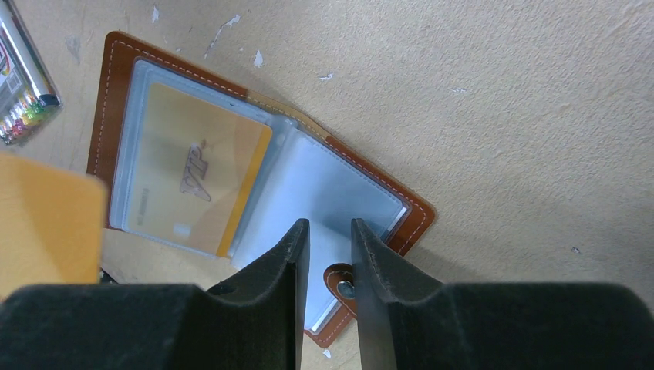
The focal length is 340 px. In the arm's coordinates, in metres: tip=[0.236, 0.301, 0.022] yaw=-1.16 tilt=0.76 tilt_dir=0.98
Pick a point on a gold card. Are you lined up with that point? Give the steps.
Gold card: pixel (203, 146)
Going straight down, the gripper lands at: (337, 219)
Gap right in the image: about -0.055 m
Gap up in the image: about 0.033 m
Image right, in the arm's axes = (cos(yaw), sin(yaw)) = (cos(-1.16), sin(-1.16)) = (0.399, -0.917)
Image up, in the arm's axes = (-sin(yaw), cos(yaw)) = (0.917, 0.399)
Move = gap right * image right + gap up * image up = -0.055 * (0.399, -0.917) + 0.033 * (0.917, 0.399) = (0.008, 0.064) m
Target = tip + move = (0.236, 0.301) + (0.008, 0.064) = (0.244, 0.365) m
Length of the move = sqrt(0.008^2 + 0.064^2) = 0.064 m
Lined up (within 0.02 m)? 0.064 >= 0.02, so no
